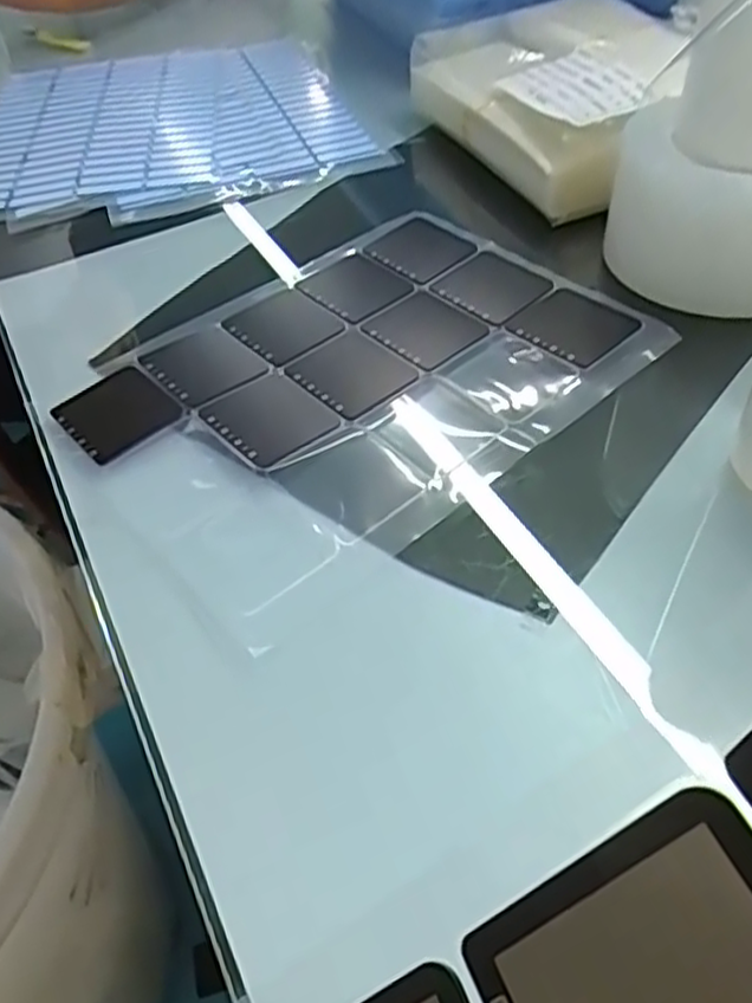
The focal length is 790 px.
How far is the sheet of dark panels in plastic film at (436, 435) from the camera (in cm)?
40.8
